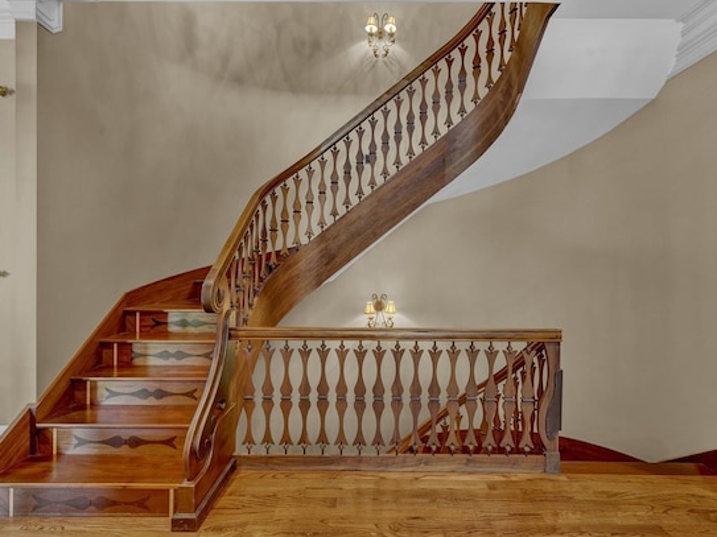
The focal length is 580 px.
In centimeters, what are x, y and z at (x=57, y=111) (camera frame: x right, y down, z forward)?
(-194, -102, 375)

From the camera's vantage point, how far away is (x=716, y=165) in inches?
140

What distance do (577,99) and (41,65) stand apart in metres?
3.73

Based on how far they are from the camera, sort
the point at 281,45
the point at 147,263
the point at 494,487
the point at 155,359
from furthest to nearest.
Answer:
the point at 281,45 > the point at 147,263 > the point at 155,359 > the point at 494,487

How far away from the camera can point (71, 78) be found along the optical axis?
3.94 metres

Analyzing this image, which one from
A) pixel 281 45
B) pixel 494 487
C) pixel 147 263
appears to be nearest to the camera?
pixel 494 487

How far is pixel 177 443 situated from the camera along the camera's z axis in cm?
331

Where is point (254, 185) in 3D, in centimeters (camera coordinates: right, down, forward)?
(-105, -84, 585)

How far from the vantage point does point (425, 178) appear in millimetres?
4977

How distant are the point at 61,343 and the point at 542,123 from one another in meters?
3.97

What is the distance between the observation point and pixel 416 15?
6326mm

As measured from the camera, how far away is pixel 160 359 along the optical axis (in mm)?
4097

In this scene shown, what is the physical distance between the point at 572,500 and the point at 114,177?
3.91 m

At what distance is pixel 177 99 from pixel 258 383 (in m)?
3.00

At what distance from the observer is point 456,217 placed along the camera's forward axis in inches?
251

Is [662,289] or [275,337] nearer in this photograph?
[275,337]

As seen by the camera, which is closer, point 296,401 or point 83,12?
point 83,12

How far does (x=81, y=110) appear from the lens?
13.3 ft

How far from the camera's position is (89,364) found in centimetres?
389

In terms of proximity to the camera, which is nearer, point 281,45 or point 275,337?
point 275,337

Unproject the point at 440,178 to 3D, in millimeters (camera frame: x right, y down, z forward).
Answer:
(707, -775, 4980)

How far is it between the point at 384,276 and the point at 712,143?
3.57m

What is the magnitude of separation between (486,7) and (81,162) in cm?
357
